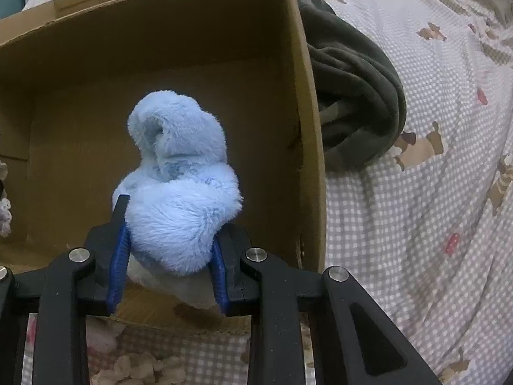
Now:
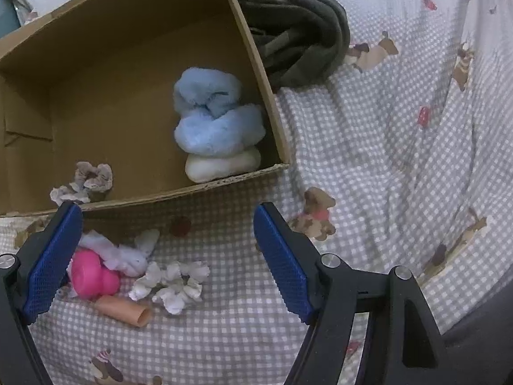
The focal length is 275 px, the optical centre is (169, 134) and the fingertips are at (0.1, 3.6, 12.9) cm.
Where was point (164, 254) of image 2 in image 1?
[137, 344]
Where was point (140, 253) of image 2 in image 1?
[110, 334]
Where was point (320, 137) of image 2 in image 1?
[341, 242]
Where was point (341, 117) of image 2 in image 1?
[370, 224]
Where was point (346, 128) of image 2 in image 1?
[372, 239]
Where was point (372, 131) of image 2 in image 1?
[396, 243]
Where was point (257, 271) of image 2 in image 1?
[236, 381]
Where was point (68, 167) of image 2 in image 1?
[41, 200]
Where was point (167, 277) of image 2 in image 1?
[136, 374]
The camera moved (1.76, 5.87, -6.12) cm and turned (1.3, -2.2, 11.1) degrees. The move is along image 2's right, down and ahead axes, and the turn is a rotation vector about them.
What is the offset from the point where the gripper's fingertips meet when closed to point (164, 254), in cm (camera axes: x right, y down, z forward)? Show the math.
In image 1: (137, 344)
Lens distortion: too large to triangulate
Depth by eye ≈ 23.4 cm
Right of the camera ≈ -0.5 cm
Down from the camera ≈ 11.0 cm
Offset = (right, down, depth) − fingertips = (-0.5, 11.0, 23.4) − (0.1, 3.6, 12.9) = (-0.6, 7.4, 10.5) cm
If I closed now, would that point be between the fingertips? no
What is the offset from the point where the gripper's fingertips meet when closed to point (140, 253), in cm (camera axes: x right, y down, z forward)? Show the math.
In image 1: (110, 334)
Lens distortion: too large to triangulate
Depth by eye ≈ 22.8 cm
Right of the camera ≈ -2.6 cm
Down from the camera ≈ 10.6 cm
Offset = (right, down, depth) − fingertips = (-2.6, 10.6, 22.8) − (0.1, 3.6, 12.9) = (-2.7, 7.0, 9.9) cm
If I closed now, would that point be between the fingertips? no
